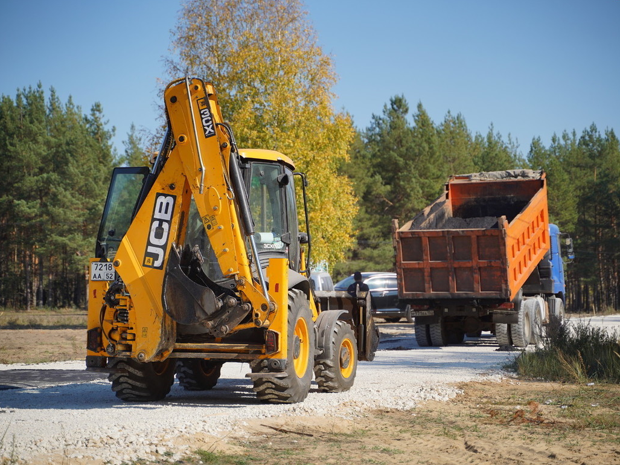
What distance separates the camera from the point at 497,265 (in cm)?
1633

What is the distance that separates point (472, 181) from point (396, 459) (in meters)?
14.0

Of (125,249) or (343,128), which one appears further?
(343,128)

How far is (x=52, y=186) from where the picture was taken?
48618mm

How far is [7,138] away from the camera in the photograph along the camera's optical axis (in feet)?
164

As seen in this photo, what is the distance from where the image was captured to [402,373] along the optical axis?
41.8 ft

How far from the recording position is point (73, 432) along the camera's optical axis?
6.70 meters

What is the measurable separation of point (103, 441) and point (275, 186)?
411 centimetres

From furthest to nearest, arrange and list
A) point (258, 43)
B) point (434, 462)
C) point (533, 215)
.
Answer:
point (258, 43)
point (533, 215)
point (434, 462)

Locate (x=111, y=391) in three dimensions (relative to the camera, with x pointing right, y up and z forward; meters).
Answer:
(-2.79, -2.24, 10.59)

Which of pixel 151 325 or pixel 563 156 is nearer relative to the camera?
pixel 151 325

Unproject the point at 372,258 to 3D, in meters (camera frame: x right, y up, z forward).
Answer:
(4.55, -1.86, 54.26)

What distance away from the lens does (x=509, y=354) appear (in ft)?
53.6

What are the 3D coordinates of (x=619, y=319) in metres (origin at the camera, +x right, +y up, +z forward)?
(12.74, -3.59, 30.69)

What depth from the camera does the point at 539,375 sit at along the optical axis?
12.0 m

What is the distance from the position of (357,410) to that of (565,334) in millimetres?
6148

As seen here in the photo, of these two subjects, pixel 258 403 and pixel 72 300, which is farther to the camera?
pixel 72 300

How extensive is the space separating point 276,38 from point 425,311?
53.1ft

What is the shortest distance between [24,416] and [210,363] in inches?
127

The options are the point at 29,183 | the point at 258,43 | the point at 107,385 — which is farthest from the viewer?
the point at 29,183

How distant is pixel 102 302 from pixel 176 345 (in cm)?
98

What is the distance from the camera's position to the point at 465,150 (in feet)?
214

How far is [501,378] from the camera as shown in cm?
1192
